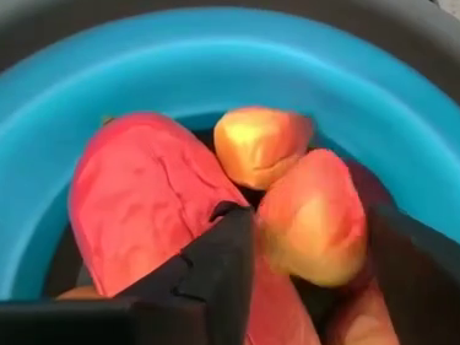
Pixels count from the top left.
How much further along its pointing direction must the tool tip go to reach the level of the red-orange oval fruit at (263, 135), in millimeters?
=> 25 mm.
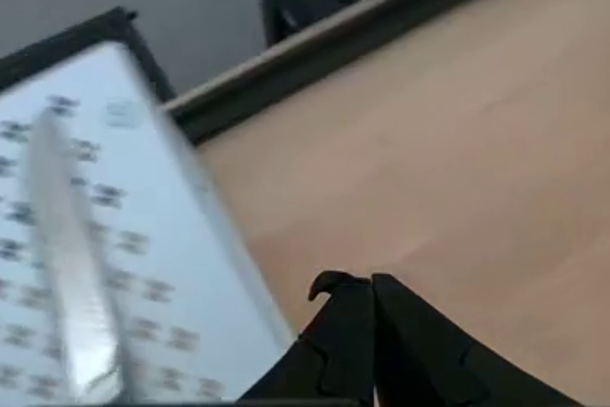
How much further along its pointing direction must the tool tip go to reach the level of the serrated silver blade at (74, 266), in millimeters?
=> 35 mm.
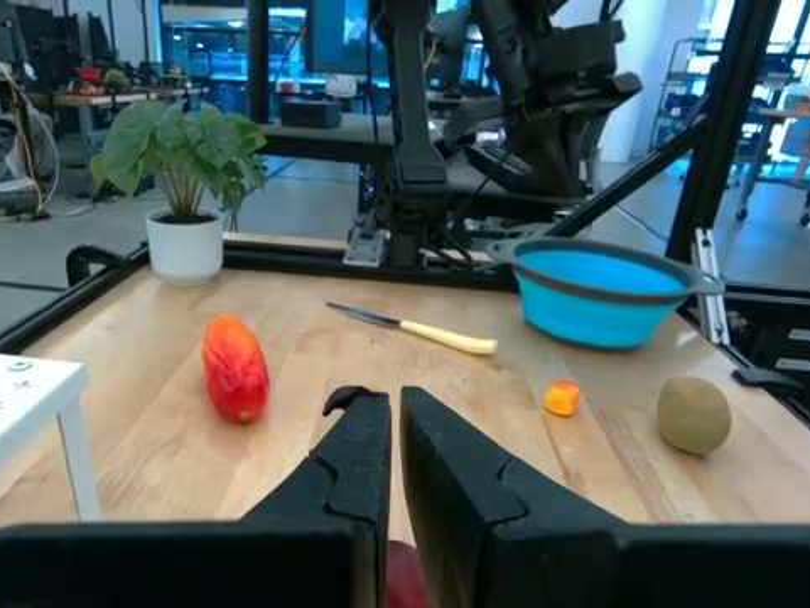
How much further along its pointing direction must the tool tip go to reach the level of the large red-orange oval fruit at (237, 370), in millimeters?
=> 286 mm.
